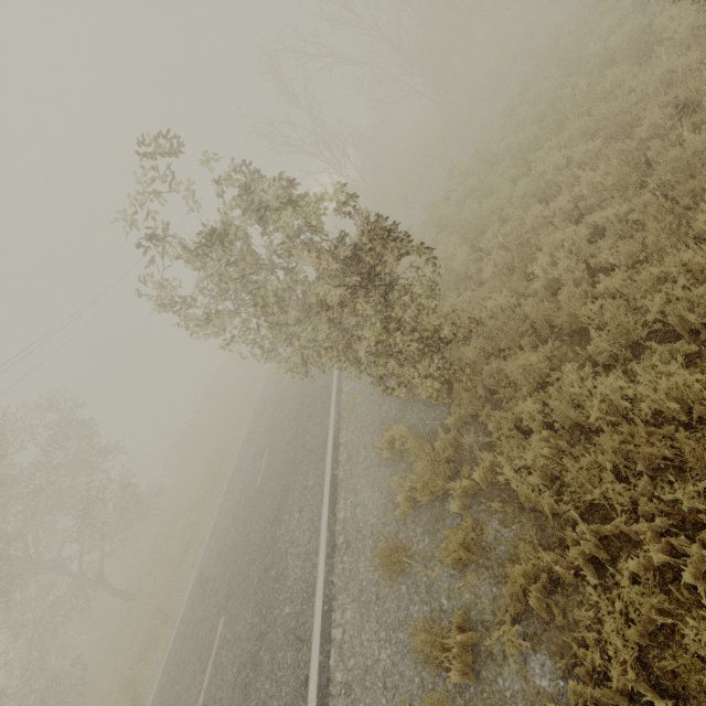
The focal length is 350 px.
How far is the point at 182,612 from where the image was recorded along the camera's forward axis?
10.6 meters

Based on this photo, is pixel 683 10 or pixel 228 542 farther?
pixel 228 542

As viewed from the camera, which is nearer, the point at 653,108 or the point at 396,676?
the point at 396,676

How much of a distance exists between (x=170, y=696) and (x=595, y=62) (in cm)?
1802

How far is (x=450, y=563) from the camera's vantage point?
4.02 m

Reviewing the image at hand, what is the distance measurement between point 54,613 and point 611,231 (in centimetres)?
2401

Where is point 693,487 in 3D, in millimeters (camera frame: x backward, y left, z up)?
(-3279, -3161, -1245)

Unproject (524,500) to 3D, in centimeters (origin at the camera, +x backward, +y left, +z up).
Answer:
(-430, -209, -179)

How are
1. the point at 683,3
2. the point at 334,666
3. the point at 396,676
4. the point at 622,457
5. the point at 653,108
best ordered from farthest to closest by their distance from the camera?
the point at 683,3 > the point at 653,108 > the point at 334,666 > the point at 396,676 > the point at 622,457

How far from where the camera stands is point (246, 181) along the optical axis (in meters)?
6.33

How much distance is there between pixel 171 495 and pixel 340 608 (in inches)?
815

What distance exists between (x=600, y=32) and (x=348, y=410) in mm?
12046

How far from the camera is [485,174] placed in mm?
10570

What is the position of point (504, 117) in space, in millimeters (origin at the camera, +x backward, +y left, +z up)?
(-11344, -4874, 7568)

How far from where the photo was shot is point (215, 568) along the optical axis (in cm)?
1015

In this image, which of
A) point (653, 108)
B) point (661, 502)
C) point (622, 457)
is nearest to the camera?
point (661, 502)

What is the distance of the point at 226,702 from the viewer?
630 centimetres

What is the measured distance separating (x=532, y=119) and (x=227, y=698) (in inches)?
605

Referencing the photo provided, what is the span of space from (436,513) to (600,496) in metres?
2.28

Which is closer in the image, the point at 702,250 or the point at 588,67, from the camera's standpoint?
the point at 702,250

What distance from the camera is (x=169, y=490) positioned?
24.4 meters

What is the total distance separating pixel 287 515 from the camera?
8.47m
